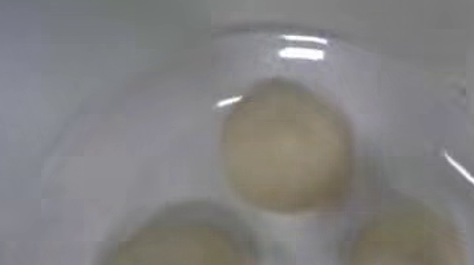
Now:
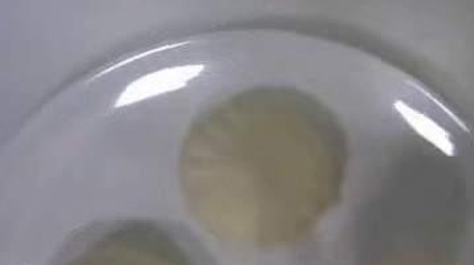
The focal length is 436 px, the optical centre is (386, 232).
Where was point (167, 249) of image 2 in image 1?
[214, 220]
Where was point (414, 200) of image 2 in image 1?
[413, 165]
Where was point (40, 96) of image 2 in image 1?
[86, 99]
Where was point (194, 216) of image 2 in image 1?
[234, 190]
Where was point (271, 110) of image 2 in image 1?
[292, 98]
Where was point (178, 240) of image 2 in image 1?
[223, 212]
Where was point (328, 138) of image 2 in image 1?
[340, 118]
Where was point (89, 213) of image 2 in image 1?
[144, 193]
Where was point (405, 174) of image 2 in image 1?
[403, 144]
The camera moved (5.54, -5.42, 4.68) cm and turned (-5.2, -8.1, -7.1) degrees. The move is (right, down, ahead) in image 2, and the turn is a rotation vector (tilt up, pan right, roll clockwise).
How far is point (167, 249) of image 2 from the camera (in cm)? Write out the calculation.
In image 1: (214, 220)
Lens distortion: small
With the camera's turn undone = (214, 220) rotated by (5.2, 8.1, 7.1) degrees = (286, 165)
Parallax in x = 286 - 167 = 119 px
Pixels from centre = 286 - 386 = -100 px
Depth = (focal length * move right - pixels from centre * move ahead) / parallax = (436 * 5.54 - (-100) * 4.68) / 119 = (2415.44 - (-468)) / 119 = 2883.44 / 119 = 24.2 cm
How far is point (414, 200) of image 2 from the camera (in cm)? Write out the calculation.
In image 1: (413, 165)
Lens distortion: small
With the camera's turn undone = (413, 165) rotated by (5.2, 8.1, 7.1) degrees = (488, 130)
Parallax in x = 488 - 414 = 74 px
Pixels from centre = 488 - 386 = 102 px
Depth = (focal length * move right - pixels from centre * move ahead) / parallax = (436 * 5.54 - 102 * 4.68) / 74 = (2415.44 - 477.36) / 74 = 1938.08 / 74 = 26.2 cm
